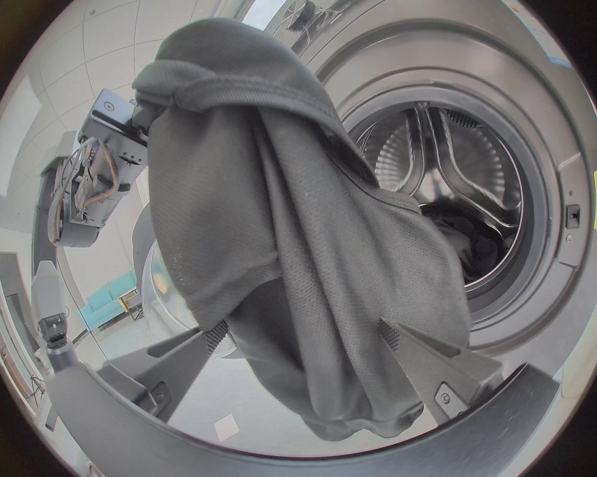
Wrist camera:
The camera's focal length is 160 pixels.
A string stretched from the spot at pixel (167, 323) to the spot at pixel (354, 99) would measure 57.4 cm.
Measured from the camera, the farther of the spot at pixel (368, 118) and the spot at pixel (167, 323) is the spot at pixel (167, 323).
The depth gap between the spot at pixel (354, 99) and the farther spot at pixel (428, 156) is 14.9 cm.
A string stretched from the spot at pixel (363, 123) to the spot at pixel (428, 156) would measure 28.0 cm.
